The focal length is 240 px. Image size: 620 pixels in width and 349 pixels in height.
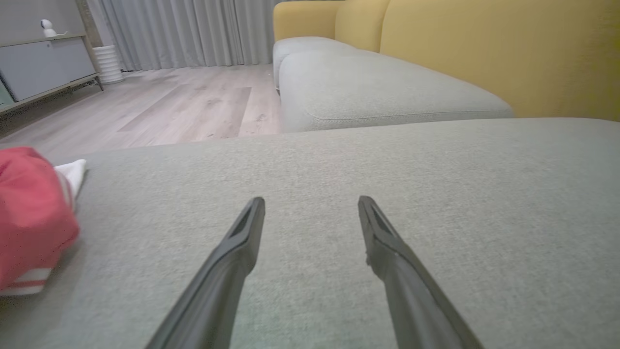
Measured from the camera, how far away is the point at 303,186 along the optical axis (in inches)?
8.56

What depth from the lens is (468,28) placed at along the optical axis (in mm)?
759

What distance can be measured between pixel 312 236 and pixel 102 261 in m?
0.146

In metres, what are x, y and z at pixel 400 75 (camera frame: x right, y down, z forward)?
(0.261, -0.318, 0.680)

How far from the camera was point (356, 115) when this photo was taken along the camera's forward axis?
526 mm

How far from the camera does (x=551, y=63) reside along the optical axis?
1.743 feet

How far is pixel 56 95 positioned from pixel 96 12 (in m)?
1.209

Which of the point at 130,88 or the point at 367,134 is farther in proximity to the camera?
the point at 130,88

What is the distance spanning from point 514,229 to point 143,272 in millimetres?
258

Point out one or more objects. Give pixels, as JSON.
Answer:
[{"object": "cloth", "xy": [28, 217]}, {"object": "low grey cabinet", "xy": [38, 63]}]

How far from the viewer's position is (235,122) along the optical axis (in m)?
1.421

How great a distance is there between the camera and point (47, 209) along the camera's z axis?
0.472ft

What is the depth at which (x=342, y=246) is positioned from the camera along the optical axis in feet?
0.528

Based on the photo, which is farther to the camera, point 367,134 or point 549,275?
point 367,134

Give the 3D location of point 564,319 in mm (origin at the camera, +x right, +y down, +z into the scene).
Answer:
(137, 72, 119)

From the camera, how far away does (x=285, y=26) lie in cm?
233.9

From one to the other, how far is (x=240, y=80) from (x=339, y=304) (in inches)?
102.64

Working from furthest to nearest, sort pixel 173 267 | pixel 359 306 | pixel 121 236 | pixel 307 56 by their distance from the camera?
pixel 307 56 → pixel 121 236 → pixel 173 267 → pixel 359 306
